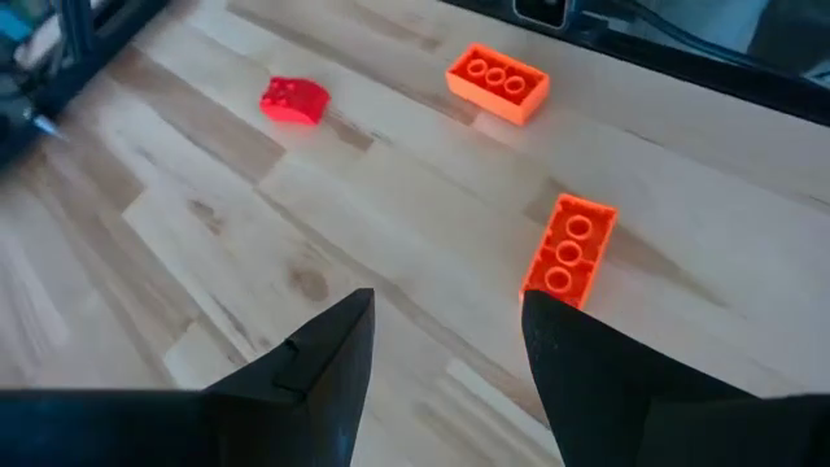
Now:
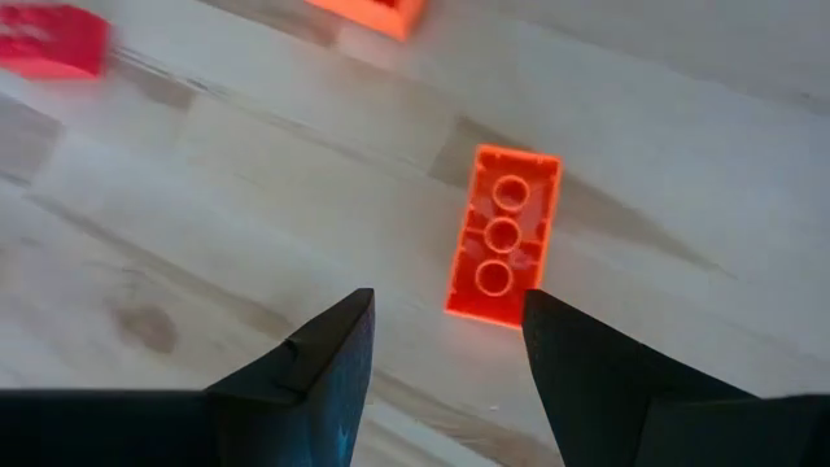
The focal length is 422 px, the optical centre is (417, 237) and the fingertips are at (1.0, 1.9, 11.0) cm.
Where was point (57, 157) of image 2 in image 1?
[278, 169]
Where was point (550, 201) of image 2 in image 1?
[605, 237]
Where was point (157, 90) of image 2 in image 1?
[348, 136]
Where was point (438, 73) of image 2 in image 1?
[541, 149]
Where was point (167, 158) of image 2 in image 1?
[347, 178]
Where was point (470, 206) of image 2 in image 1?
[548, 232]
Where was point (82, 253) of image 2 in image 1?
[277, 229]
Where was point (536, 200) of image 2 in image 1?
[595, 235]
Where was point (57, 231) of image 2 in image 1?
[267, 213]
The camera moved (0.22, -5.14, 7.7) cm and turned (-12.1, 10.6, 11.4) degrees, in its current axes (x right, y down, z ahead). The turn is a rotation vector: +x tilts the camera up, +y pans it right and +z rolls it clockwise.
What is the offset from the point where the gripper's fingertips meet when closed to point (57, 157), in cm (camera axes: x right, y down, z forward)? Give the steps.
Same point in image 1: (278, 169)
Lens distortion: small
With the camera's turn undone = (278, 169) rotated by (12.1, -10.6, -11.4) degrees = (152, 105)
Shift in x = 152 - 57 = 95 px
Pixels from centre = 152 - 417 = -265 px
Depth = (focal length * move right - pixels from centre * move ahead) / shift = (422 * 0.22 - (-265) * 7.7) / 95 = (92.84 - (-2040.5)) / 95 = 2133.34 / 95 = 22.5 cm
Right of the camera ~ -19.5 cm
Down from the camera ~ -4.3 cm
From the fingertips = (right, down, depth) - fingertips = (-19.5, -4.3, 22.5) - (1.0, 1.9, 11.0) = (-20.5, -6.2, 11.5) cm
Between the fingers? no
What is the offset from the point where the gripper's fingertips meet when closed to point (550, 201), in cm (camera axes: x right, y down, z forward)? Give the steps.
Same point in image 1: (605, 237)
Lens distortion: small
With the camera's turn undone = (605, 237) rotated by (12.1, -10.6, -11.4) degrees = (510, 121)
Shift in y = 121 - 201 = -80 px
Pixels from centre = 121 - 237 = -116 px
Depth = (focal length * move down - pixels from centre * move ahead) / shift = (422 * (-5.14) - (-116) * 7.7) / (-80) = (-2169.08 - (-893.2)) / (-80) = -1275.88 / (-80) = 15.9 cm
Right of the camera = (x - centre x) * depth / focal length = (550 - 417) * 15.9 / 422 = 5.0 cm
Down from the camera = (y - centre y) * depth / focal length = (201 - 237) * 15.9 / 422 = -1.4 cm
From the fingertips = (right, down, depth) - fingertips = (5.0, -1.4, 15.9) - (1.0, 1.9, 11.0) = (4.0, -3.3, 4.9) cm
Between the fingers? no
